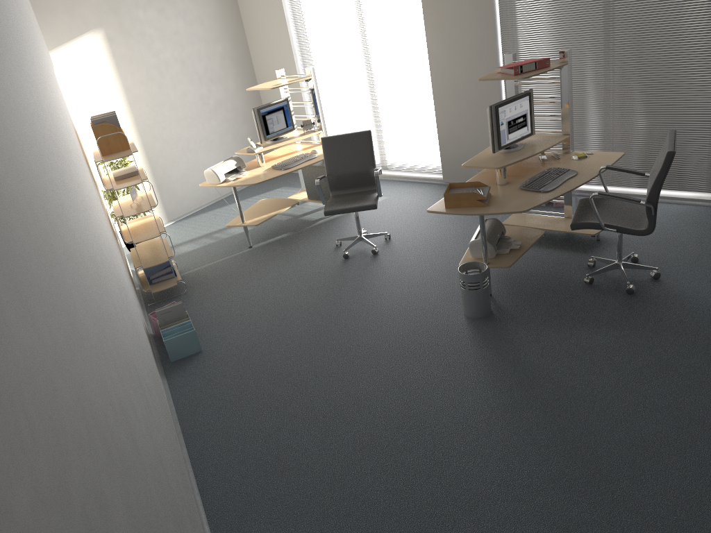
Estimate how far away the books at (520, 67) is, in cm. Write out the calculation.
Endpoints: (498, 71), (550, 59)
Real span ≈ 42.3 cm
Apparent span = √((550 − 498)² + (71 − 59)²) = 53 px
Focal length ≈ 620 px
Distance = focal length × real span ÷ apparent span = 620 × 42.3 ÷ 53 = 494.8 cm
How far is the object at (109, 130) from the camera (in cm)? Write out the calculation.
Endpoints: (95, 140), (123, 132)
Real span ≈ 25.7 cm
Apparent span = √((123 − 95)² + (140 − 132)²) = 29 px
Distance = focal length × real span ÷ apparent span = 620 × 25.7 ÷ 29 = 549.4 cm
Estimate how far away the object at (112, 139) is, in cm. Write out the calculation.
Endpoints: (104, 123), (115, 159)
Real span ≈ 32.3 cm
Apparent span = √((115 − 104)² + (159 − 123)²) = 38 px
Distance = focal length × real span ÷ apparent span = 620 × 32.3 ÷ 38 = 527.0 cm
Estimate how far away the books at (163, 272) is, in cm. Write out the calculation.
Endpoints: (145, 276), (174, 265)
Real span ≈ 29.3 cm
Apparent span = √((174 − 145)² + (276 − 265)²) = 31 px
Distance = focal length × real span ÷ apparent span = 620 × 29.3 ÷ 31 = 586.0 cm
